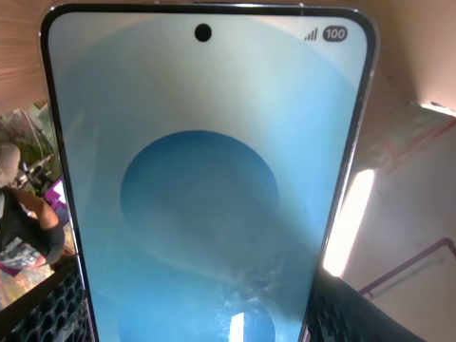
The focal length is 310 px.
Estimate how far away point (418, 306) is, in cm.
210.7
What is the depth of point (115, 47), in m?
0.07
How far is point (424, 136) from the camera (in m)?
2.53
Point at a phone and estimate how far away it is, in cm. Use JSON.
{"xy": [209, 93], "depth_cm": 7.0}
